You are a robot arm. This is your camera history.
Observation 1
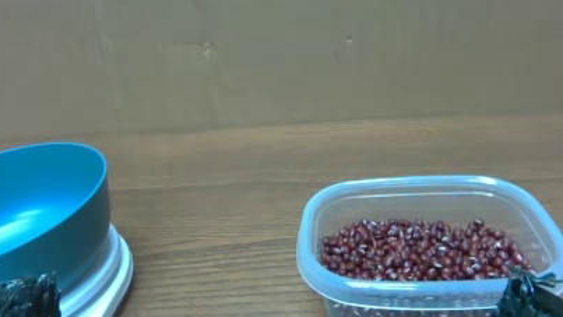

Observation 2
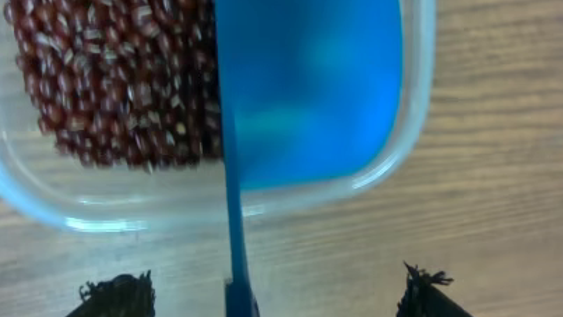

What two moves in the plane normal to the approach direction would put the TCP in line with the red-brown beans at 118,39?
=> Left by 5.9 centimetres, then up by 3.5 centimetres
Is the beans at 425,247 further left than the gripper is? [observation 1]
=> No
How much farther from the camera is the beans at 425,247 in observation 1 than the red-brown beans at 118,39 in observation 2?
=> 15.6 centimetres
